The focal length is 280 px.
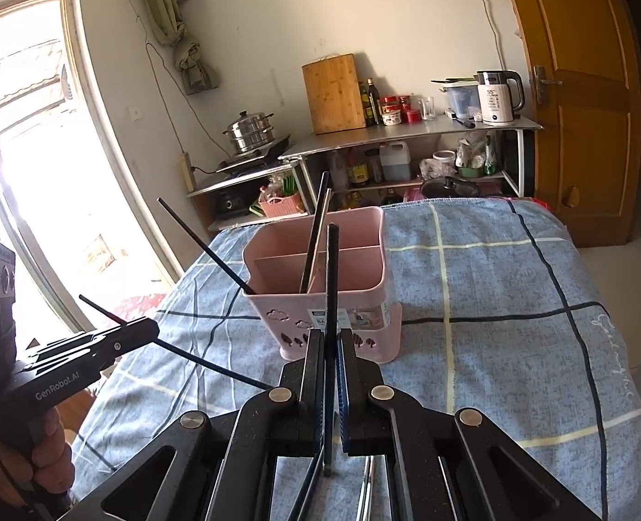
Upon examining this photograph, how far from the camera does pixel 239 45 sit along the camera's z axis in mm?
1330

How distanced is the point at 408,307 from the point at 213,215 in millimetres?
1597

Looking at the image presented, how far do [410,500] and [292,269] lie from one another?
0.269 m

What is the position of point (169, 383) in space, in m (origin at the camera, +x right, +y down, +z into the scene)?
(-0.222, 0.178, 0.344)

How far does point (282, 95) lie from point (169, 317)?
1.502 metres

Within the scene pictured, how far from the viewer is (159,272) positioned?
1533 millimetres

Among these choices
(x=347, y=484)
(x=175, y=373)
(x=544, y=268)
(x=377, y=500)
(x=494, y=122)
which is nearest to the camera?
(x=377, y=500)

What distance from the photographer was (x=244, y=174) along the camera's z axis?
4.408 ft

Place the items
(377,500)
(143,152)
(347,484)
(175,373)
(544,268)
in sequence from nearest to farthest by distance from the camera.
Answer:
(377,500)
(347,484)
(544,268)
(175,373)
(143,152)

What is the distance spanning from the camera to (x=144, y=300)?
2061mm

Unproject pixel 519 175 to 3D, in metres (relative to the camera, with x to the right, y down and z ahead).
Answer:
(0.868, -0.380, 0.977)

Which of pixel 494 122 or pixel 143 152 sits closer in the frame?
pixel 494 122

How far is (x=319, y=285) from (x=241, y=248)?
0.384m

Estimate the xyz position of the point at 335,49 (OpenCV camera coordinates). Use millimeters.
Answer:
(73, -1176, 1254)

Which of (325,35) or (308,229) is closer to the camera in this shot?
(308,229)

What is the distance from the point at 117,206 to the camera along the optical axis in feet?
4.248

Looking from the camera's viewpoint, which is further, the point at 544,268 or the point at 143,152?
the point at 143,152

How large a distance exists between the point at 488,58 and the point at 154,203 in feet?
6.427

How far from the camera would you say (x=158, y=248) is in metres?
1.420

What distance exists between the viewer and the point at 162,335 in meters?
0.442

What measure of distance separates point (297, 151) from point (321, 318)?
1.148 m

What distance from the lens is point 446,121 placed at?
1.123 metres

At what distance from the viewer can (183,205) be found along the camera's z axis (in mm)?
1488
